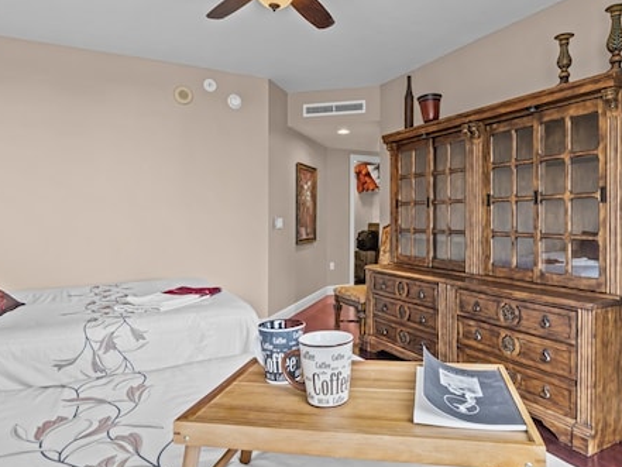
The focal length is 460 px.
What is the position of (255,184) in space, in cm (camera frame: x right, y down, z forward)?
(-54, -49, 463)

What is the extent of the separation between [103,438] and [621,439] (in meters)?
2.30

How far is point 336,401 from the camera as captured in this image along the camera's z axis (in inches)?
36.0

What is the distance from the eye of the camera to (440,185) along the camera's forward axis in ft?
10.6

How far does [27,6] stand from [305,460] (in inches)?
138

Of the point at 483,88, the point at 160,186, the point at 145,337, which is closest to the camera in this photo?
the point at 145,337

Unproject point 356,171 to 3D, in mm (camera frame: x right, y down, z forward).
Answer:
(726, -974, 7185)

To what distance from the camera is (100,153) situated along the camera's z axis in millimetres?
4039

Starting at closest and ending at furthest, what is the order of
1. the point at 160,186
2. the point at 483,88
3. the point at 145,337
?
the point at 145,337, the point at 483,88, the point at 160,186

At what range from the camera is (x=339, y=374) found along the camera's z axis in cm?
91

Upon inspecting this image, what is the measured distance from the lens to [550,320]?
2.17m

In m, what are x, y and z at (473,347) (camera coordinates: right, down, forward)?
(0.97, 0.68, 2.64)

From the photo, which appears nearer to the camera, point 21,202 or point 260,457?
point 260,457

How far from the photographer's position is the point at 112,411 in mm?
1332

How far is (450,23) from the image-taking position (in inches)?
127

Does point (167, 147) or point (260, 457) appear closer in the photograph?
point (260, 457)

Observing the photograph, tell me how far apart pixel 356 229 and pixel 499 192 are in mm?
4530

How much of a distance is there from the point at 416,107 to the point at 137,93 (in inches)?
98.5

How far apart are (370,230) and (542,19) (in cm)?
474

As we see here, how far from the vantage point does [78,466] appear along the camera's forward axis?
3.41 feet

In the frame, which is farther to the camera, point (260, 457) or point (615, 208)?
point (615, 208)

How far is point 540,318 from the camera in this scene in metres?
2.22

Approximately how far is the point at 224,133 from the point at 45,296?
220 cm
